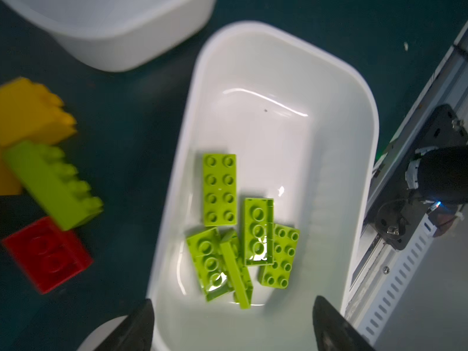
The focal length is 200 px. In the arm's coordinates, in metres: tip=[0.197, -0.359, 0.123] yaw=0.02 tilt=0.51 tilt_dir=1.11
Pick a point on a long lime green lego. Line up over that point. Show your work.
Long lime green lego: at (53, 185)
Going straight down, the gripper lands at: (206, 248)
Gap right in the image ≈ -0.111 m
Gap up in the image ≈ 0.055 m
Image right, in the arm's axes = (cos(yaw), sin(yaw)) = (cos(0.02), sin(0.02)) = (1.000, 0.020)
Image up, in the arm's axes = (-sin(yaw), cos(yaw)) = (-0.020, 1.000)
Move = gap right · image right + gap up · image up = -0.111 · (1.000, 0.020) + 0.055 · (-0.020, 1.000) = (-0.112, 0.053) m
New position = tip + move = (0.197, -0.359) + (-0.112, 0.053) = (0.085, -0.306) m
Distance to move = √((-0.112)² + 0.053²) = 0.124 m
Lined up already (within 0.02 m)? 0.124 ≥ 0.02, so no
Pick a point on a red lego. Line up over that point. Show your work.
Red lego: at (49, 253)
Going straight down, the gripper lands at: (206, 248)
Gap right in the image ≈ -0.122 m
Gap up in the image ≈ 0.006 m, ignoring height (the point only appears below the landing spot because of the viewpoint)
Image right, in the arm's axes = (cos(yaw), sin(yaw)) = (cos(0.02), sin(0.02)) = (1.000, 0.020)
Image up, in the arm's axes = (-sin(yaw), cos(yaw)) = (-0.020, 1.000)
Move = gap right · image right + gap up · image up = -0.122 · (1.000, 0.020) + 0.006 · (-0.020, 1.000) = (-0.122, 0.004) m
New position = tip + move = (0.197, -0.359) + (-0.122, 0.004) = (0.075, -0.355) m
Distance to move = √((-0.122)² + 0.004²) = 0.122 m
Lined up already (within 0.02 m)? 0.122 ≥ 0.02, so no
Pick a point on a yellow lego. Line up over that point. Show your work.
Yellow lego: at (18, 112)
Going straight down, the gripper lands at: (206, 248)
Gap right in the image ≈ -0.129 m
Gap up in the image ≈ 0.103 m
Image right, in the arm's axes = (cos(yaw), sin(yaw)) = (cos(0.02), sin(0.02)) = (1.000, 0.020)
Image up, in the arm's axes = (-sin(yaw), cos(yaw)) = (-0.020, 1.000)
Move = gap right · image right + gap up · image up = -0.129 · (1.000, 0.020) + 0.103 · (-0.020, 1.000) = (-0.131, 0.100) m
New position = tip + move = (0.197, -0.359) + (-0.131, 0.100) = (0.066, -0.259) m
Distance to move = √((-0.131)² + 0.100²) = 0.165 m
Lined up already (within 0.02 m)? 0.165 ≥ 0.02, so no
